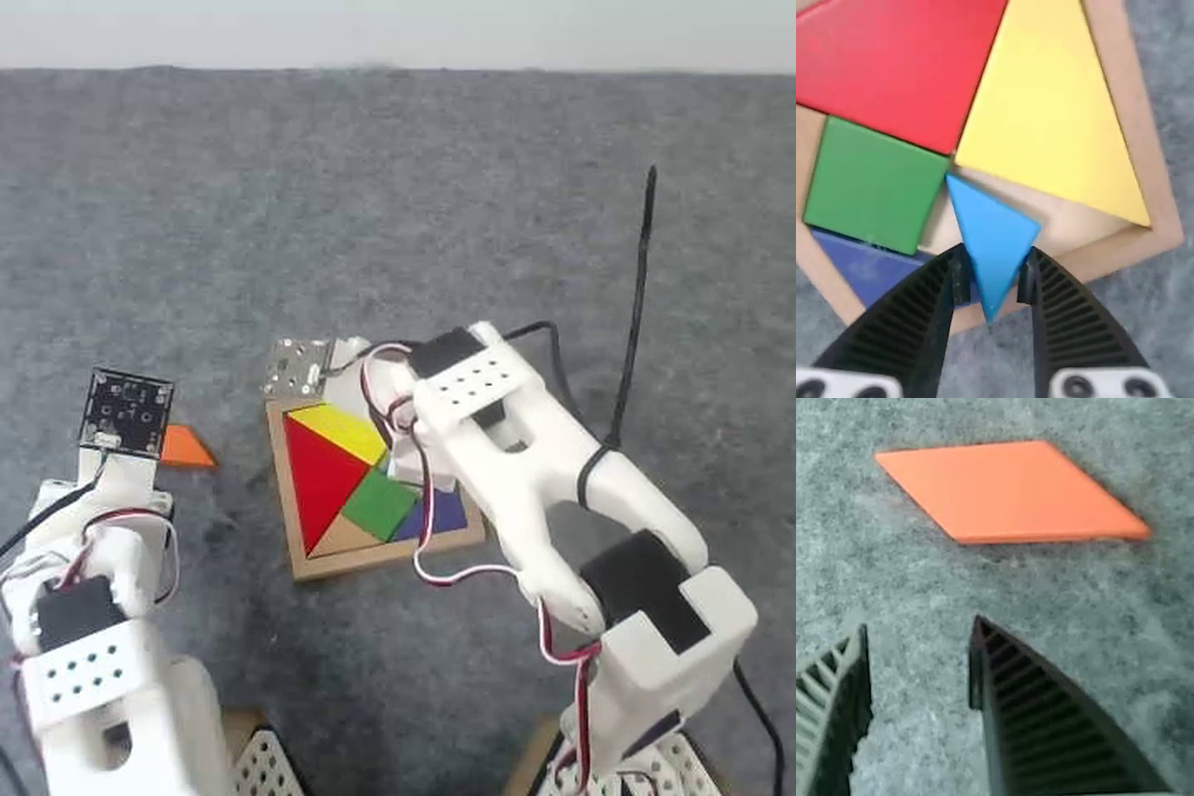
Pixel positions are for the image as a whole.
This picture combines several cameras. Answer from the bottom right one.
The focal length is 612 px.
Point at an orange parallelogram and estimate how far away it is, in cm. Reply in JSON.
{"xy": [1013, 492], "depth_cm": 14.9}
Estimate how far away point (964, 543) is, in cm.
15.8
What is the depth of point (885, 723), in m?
0.16
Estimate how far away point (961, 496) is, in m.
0.15
